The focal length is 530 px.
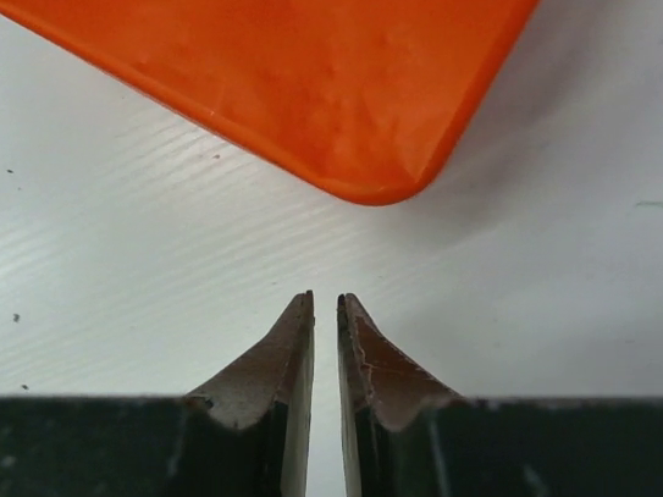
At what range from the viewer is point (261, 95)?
146mm

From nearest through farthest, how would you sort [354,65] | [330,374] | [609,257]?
[354,65]
[609,257]
[330,374]

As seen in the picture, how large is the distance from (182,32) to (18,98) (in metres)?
0.131

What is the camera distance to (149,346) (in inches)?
9.03

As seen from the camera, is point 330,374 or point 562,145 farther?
point 330,374

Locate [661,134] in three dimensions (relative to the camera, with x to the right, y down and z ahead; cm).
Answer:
(11.6, -4.0, 18.4)

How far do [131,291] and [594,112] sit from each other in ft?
0.649

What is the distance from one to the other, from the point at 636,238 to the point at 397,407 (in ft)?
0.506

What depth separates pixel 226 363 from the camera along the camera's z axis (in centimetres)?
22.3

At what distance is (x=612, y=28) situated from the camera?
0.608ft

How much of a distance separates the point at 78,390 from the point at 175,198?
99mm

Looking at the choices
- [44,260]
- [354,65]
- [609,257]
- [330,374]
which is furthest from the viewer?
[44,260]

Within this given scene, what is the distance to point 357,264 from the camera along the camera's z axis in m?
0.209

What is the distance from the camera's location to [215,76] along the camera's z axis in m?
0.149

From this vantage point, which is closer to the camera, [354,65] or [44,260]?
[354,65]

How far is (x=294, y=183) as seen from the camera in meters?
0.212

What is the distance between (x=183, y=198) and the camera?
22.2 centimetres

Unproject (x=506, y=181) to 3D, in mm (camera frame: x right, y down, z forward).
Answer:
(65, -25, 196)

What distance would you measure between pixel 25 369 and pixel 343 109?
200mm

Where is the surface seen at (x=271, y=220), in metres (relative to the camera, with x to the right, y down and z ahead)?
(-0.024, -0.011, 0.215)

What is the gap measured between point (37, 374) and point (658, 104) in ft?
0.917

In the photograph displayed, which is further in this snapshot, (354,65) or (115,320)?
(115,320)

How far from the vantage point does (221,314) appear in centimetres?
22.2
